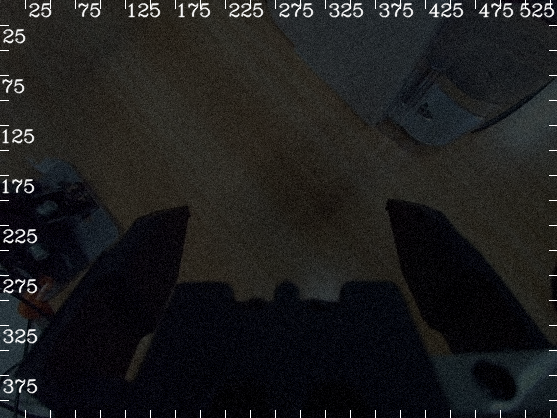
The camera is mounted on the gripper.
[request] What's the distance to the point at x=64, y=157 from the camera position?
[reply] 28.3 centimetres
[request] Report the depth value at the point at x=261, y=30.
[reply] 29.3 centimetres
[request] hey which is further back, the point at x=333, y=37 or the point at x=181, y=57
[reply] the point at x=181, y=57
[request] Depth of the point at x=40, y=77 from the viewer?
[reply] 29.6 centimetres
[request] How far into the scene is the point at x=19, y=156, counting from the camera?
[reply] 28.6 centimetres
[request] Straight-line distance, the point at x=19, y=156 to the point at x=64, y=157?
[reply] 5.9 centimetres
